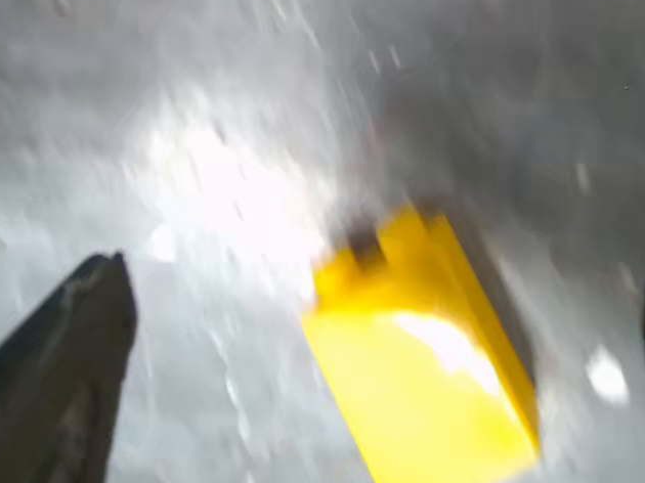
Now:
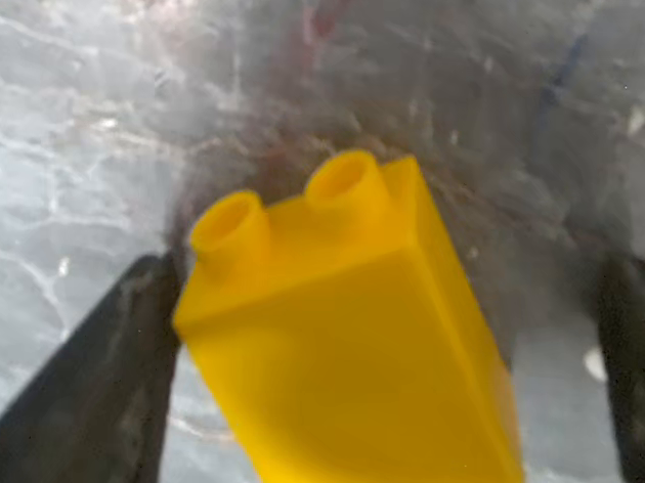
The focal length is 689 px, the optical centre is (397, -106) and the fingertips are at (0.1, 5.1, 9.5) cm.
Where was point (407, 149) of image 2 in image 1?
[439, 207]
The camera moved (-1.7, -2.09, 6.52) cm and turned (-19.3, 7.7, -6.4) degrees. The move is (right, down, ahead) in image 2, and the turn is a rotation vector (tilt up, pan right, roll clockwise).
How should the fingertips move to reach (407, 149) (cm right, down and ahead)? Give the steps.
Same point in image 1: (439, 207)
Lens distortion: small
Corrected for the turn = (439, 207) rotated by (19.3, -7.7, 6.4) degrees = (326, -46)
Shift in y = -46 - 149 = -195 px
Pixels from centre = -46 - (-106) = 60 px
Depth = (focal length × move down - pixels from centre × move ahead) / shift = (689 × (-2.09) - 60 × 6.52) / (-195) = (-1440.01 - 391.2) / (-195) = -1831.21 / (-195) = 9.4 cm
Right of the camera ≈ 0.1 cm
Down from the camera ≈ 3.2 cm
From the fingertips = (right, down, depth) - fingertips = (0.1, 3.2, 9.4) - (0.1, 5.1, 9.5) = (0.0, -1.9, -0.1) cm
If I closed now, would that point be between the fingertips? maybe
